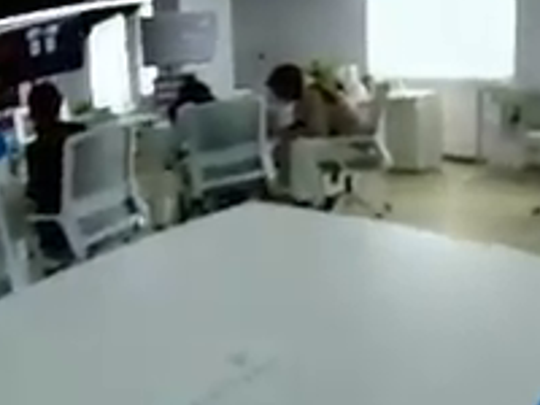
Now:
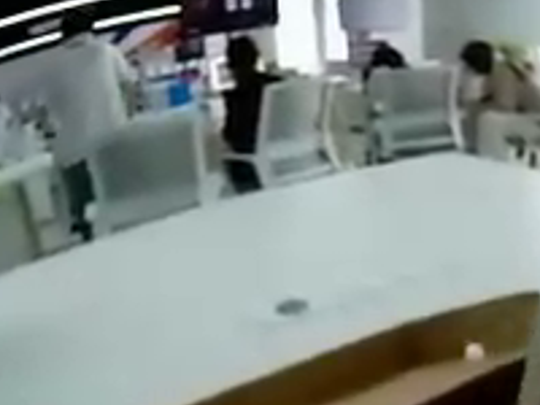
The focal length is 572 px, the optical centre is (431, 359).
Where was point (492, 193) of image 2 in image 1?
[297, 255]
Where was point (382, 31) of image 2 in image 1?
[190, 63]
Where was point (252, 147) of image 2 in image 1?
[58, 206]
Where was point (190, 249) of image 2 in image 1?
out of view
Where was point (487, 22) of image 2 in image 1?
[297, 45]
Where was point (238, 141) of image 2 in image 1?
[44, 201]
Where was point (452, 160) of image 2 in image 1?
[254, 213]
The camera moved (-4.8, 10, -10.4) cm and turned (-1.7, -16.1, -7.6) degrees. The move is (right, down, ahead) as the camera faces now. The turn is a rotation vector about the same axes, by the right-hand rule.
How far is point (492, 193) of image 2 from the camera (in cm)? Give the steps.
Match in image 1: (297, 255)
Lens distortion: too large to triangulate
Depth by eye ≈ 100.0 cm
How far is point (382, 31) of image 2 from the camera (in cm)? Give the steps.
Match in image 1: (190, 63)
Lens distortion: too large to triangulate
Depth by eye ≈ 333.1 cm
